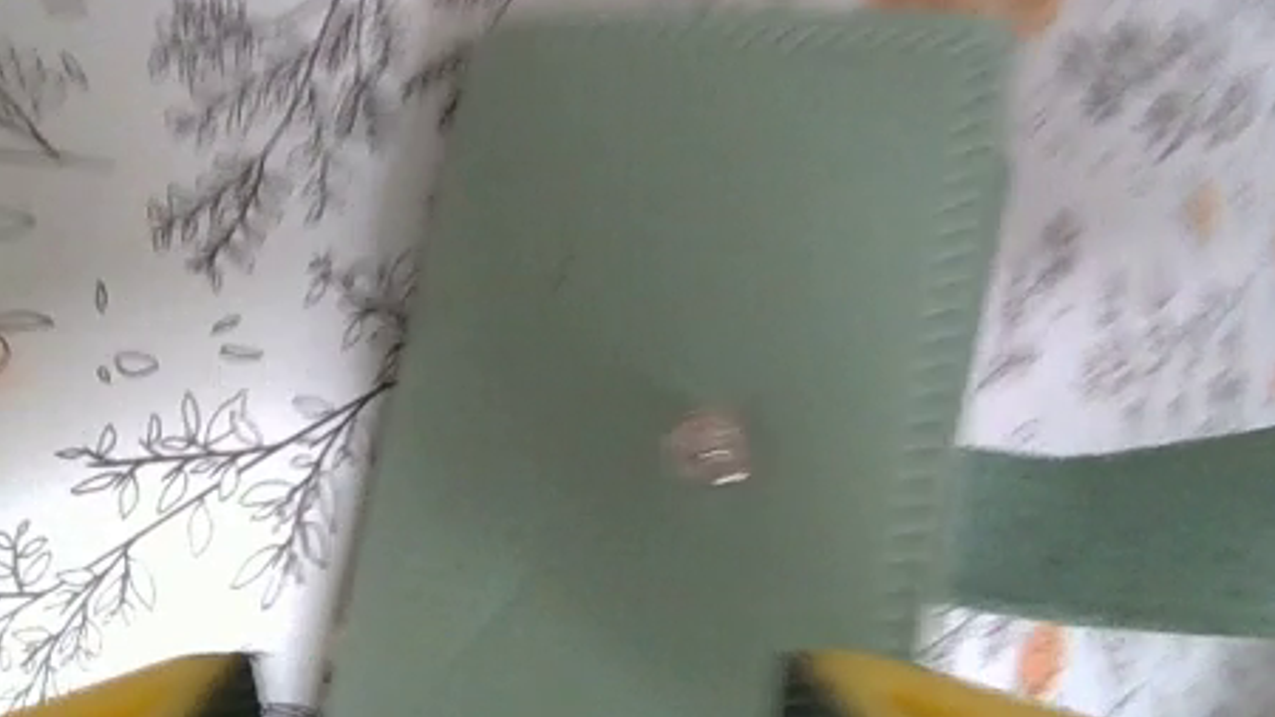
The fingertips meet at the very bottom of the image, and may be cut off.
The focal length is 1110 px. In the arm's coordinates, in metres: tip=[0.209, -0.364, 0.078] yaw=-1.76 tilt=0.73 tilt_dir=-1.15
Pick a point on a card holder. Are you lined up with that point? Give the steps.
Card holder: at (675, 469)
Going straight down, the gripper lands at: (220, 536)
Gap right in the picture ≈ 0.035 m
Gap up in the picture ≈ 0.013 m
Picture right, in the arm's axes = (cos(yaw), sin(yaw)) = (cos(-1.76), sin(-1.76)) = (-0.188, -0.982)
Picture up, in the arm's axes = (-sin(yaw), cos(yaw)) = (0.982, -0.188)
Move = gap right × picture right + gap up × picture up = 0.035 × (-0.188, -0.982) + 0.013 × (0.982, -0.188) = (0.006, -0.037) m
Target = tip + move = (0.209, -0.364) + (0.006, -0.037) = (0.215, -0.401) m
Length of the move = √(0.006² + (-0.037)²) = 0.037 m
Lined up (within 0.02 m)? 0.037 ≥ 0.02, so no
